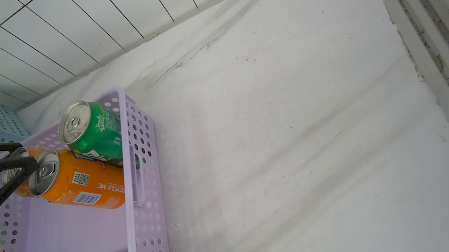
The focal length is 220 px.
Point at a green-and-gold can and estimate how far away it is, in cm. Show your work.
Location: (90, 134)
Opposite edges: (87, 156), (101, 105)
Size in pixels = √((101 - 87)² + (156 - 105)²) = 53 px
Physical size ≈ 6.4 cm
Depth = focal length × physical size / size in pixels = 220 × 6.4 / 53 = 26.6 cm
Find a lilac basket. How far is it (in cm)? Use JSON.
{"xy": [55, 243], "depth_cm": 38.7}
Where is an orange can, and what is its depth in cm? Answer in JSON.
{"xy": [75, 180], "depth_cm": 27.3}
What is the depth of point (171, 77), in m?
0.40
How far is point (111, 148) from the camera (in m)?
0.29
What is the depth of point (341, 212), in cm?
24.1
